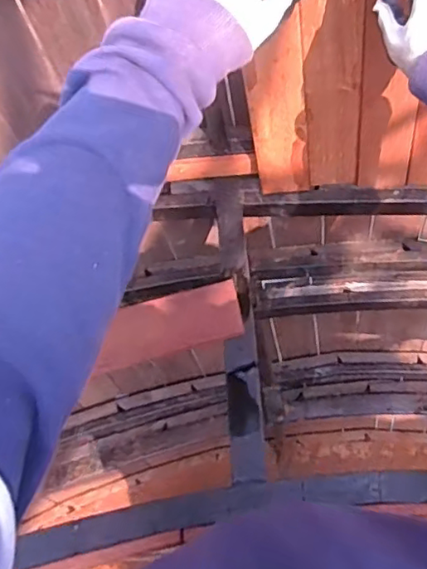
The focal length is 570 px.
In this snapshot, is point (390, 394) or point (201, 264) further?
point (390, 394)

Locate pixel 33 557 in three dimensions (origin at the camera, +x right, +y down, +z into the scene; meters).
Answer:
(-0.153, 0.237, 0.600)

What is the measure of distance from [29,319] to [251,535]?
0.614 ft

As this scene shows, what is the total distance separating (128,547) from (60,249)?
0.369m

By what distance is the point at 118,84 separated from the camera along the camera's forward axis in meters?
0.363

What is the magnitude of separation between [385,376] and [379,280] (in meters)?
0.320

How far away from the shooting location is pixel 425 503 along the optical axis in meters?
0.557

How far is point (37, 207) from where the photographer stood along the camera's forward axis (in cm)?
33.3

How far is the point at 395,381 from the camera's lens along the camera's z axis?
114.6 cm

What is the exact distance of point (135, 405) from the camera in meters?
1.198

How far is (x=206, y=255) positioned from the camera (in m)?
0.913

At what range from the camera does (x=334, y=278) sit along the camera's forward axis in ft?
2.985

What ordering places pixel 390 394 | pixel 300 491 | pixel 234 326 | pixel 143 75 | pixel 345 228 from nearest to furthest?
pixel 143 75 → pixel 300 491 → pixel 234 326 → pixel 345 228 → pixel 390 394

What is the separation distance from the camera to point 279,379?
3.798 ft

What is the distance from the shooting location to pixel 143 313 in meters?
0.684

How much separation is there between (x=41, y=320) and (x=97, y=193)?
0.252 feet

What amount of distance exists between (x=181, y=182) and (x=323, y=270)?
289mm

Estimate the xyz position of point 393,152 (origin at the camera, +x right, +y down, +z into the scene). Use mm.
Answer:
(218, -161, 652)

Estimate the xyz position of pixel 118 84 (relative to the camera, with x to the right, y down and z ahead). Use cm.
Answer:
(-6.0, -12.9, 36.3)

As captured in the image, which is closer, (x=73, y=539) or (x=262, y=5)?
(x=262, y=5)

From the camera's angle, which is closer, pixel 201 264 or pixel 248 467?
pixel 248 467

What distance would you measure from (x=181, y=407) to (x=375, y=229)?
54.8cm

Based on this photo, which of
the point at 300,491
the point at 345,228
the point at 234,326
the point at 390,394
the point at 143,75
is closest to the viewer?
the point at 143,75
